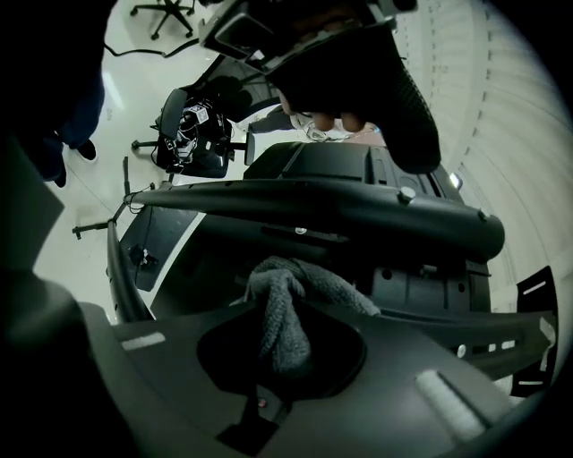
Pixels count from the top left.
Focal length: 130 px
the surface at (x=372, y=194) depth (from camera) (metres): 0.108
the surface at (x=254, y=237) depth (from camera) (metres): 0.228
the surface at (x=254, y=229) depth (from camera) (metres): 0.239
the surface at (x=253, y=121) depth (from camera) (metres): 1.566
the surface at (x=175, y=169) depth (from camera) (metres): 0.599
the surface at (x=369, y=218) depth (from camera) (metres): 0.107
